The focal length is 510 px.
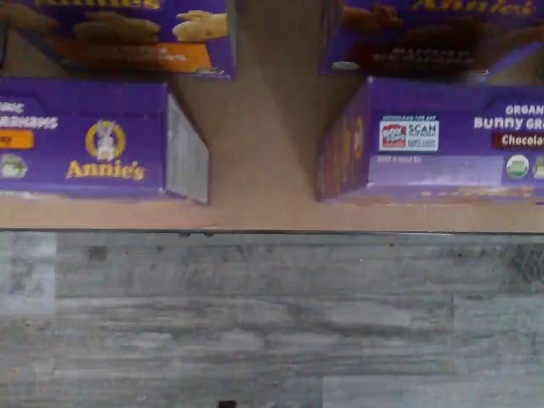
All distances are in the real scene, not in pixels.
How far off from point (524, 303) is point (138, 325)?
0.368 metres

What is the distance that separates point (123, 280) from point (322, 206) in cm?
20.3

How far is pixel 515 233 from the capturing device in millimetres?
433

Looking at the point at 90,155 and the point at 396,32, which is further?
the point at 396,32

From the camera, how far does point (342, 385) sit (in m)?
0.488

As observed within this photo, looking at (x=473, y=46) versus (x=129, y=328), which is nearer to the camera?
(x=473, y=46)

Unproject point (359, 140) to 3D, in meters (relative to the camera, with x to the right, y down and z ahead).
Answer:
(0.037, -0.034, 0.237)

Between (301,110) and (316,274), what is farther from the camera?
(316,274)

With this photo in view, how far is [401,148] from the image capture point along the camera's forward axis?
0.719 ft

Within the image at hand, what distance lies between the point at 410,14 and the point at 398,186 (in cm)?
12.6

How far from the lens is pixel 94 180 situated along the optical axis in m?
0.215

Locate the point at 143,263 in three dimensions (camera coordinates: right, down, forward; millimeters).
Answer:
(-128, 47, 483)

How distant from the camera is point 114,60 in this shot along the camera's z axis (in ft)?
1.227

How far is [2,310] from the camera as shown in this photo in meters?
0.476

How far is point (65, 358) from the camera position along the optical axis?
1.567ft

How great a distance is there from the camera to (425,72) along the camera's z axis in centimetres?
40.1

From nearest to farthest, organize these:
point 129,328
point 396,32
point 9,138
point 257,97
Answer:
point 9,138
point 396,32
point 257,97
point 129,328

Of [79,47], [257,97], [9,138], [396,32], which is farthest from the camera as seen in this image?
[257,97]

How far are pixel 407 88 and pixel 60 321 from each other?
395 millimetres

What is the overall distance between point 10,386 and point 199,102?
0.315m

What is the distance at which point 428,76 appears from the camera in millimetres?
411

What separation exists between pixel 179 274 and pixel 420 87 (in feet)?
1.067

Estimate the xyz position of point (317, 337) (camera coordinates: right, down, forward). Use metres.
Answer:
(0.036, 0.118, 0.488)
